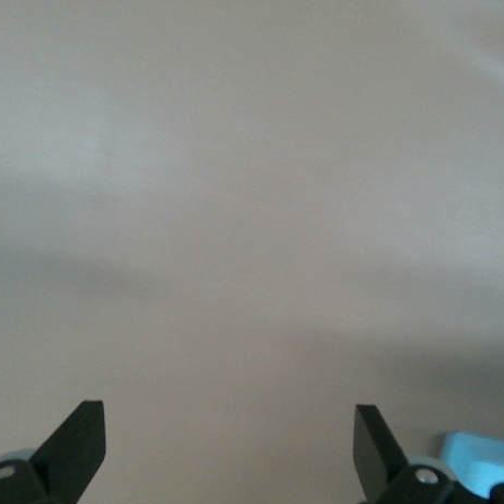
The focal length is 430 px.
The approach-axis offset between the TCP and the blue block at (489, 462) is 22.7 cm.
To center the blue block at (489, 462) on the tool axis, the gripper moves 23.3 cm to the right and 14.5 cm down.
